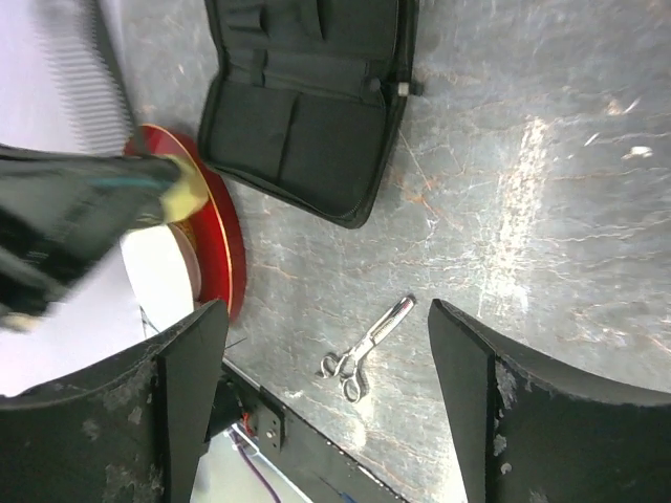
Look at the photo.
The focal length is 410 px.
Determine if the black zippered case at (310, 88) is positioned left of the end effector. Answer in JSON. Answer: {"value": true}
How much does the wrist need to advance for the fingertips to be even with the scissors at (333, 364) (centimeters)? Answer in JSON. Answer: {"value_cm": 10.5}
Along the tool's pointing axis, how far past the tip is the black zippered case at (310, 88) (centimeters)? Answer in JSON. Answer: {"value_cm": 23.7}
